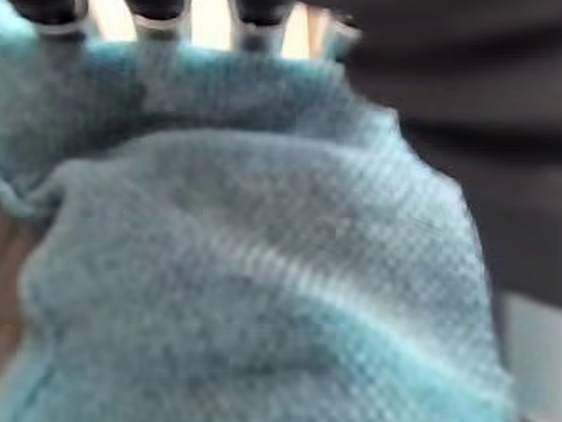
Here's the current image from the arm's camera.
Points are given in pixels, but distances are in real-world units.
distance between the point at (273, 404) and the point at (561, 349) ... 0.05 m
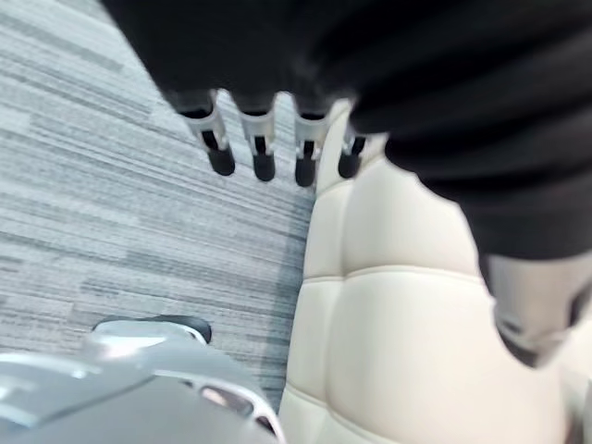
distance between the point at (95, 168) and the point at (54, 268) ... 0.18 m
